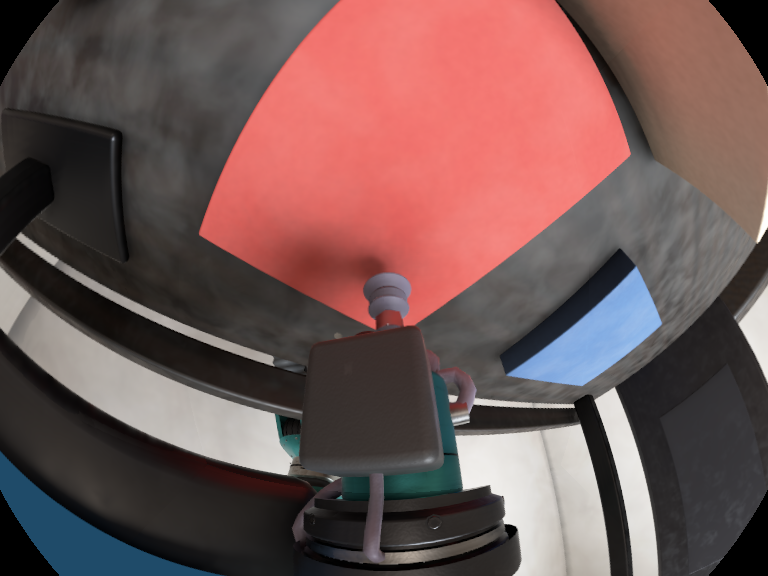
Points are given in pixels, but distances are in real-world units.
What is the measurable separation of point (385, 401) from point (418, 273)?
4.35 inches

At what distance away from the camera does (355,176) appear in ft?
0.371

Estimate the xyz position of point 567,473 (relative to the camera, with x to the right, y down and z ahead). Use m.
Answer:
(1.427, 1.443, 1.310)

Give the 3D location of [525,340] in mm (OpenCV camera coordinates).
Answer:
(153, 57, 250)

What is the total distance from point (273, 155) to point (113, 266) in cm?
22.6

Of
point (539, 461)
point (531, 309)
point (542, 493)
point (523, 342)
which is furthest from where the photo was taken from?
point (539, 461)

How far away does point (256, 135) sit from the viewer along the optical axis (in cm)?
9.4

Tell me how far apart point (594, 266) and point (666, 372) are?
715mm

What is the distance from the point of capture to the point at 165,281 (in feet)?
0.580

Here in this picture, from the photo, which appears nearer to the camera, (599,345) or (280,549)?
(280,549)

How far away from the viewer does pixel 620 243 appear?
0.552 feet

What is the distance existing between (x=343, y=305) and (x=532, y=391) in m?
0.402

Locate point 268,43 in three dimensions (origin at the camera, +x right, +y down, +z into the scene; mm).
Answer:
(-55, -117, 77)

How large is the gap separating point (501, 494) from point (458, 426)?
147.6cm

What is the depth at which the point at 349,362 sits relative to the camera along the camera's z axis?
0.206 feet

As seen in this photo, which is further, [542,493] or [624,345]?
[542,493]

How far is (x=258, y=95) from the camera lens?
0.096m

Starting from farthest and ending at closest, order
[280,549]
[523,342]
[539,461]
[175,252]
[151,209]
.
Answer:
[539,461], [523,342], [175,252], [151,209], [280,549]

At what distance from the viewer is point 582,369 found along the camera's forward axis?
11.23 inches

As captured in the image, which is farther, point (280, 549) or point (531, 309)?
point (531, 309)

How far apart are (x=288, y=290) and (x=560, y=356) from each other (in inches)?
11.35

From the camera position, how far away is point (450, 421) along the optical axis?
0.077 meters

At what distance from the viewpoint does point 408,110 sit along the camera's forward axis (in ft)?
0.302
